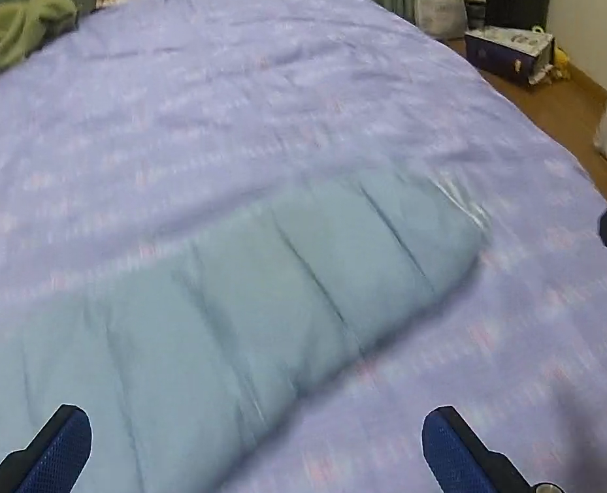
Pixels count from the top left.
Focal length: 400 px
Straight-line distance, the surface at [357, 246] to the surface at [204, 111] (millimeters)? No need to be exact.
Approx. 275 millimetres
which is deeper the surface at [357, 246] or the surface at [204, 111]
The surface at [204, 111]
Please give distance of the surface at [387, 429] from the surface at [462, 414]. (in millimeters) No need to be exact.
Approx. 49 millimetres
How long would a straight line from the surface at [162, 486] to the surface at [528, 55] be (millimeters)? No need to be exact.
Approx. 1921 millimetres
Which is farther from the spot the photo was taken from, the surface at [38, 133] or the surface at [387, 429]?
The surface at [38, 133]
